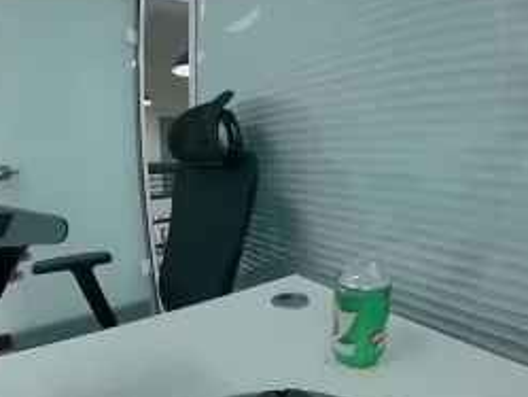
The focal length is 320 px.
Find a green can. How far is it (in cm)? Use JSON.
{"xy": [361, 317], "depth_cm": 33.3}
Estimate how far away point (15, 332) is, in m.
1.409
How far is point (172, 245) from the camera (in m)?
0.924
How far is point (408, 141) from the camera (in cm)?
48.3
